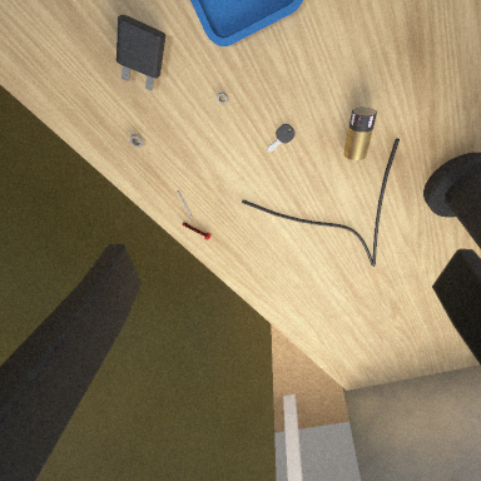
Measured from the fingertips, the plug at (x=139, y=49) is 0.266 m away.
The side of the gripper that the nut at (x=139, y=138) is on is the left.
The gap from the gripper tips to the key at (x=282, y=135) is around 0.262 m.
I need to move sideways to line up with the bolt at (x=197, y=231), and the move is 0.111 m left.
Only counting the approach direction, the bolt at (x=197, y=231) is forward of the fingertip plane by 0.252 m.
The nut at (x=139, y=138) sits 0.319 m from the camera.
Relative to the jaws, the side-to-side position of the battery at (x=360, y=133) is 0.093 m right.
